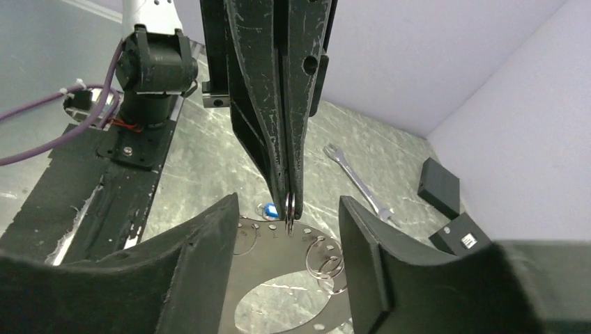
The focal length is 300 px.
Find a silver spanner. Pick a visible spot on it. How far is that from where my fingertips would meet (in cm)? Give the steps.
Where the fingertips would meet: pixel (289, 203), depth ≈ 14.9 cm
Silver spanner: pixel (335, 153), depth ≈ 64.9 cm
Forward = object depth − fingertip depth = 64.9 − 14.9 = 50.0 cm
Right of the fingertips ≈ 8.0 cm
Down from the fingertips ≈ -4.5 cm
Total distance = √(forward² + right² + down²) = √(50.0² + 8.0² + (-4.5)²) = 50.8 cm
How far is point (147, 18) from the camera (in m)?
0.36
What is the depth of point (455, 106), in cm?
88.7
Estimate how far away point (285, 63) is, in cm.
15.1
